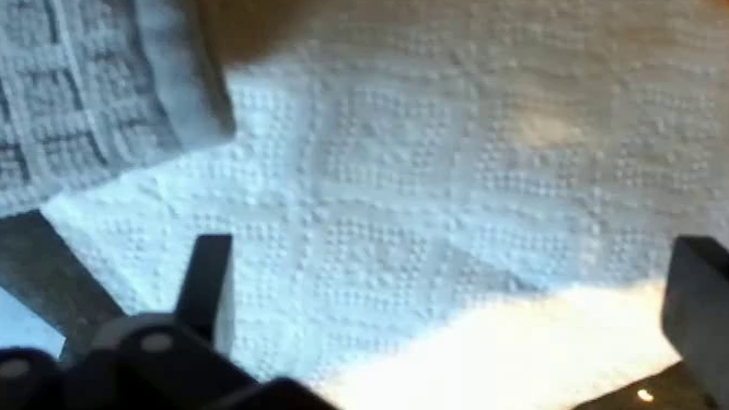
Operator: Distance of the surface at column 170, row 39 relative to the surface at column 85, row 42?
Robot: 14 mm
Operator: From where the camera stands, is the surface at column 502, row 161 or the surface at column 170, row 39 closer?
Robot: the surface at column 170, row 39
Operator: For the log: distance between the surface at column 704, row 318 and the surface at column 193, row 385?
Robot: 95 mm
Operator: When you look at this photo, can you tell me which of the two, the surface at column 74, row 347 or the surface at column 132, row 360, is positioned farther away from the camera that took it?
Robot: the surface at column 74, row 347
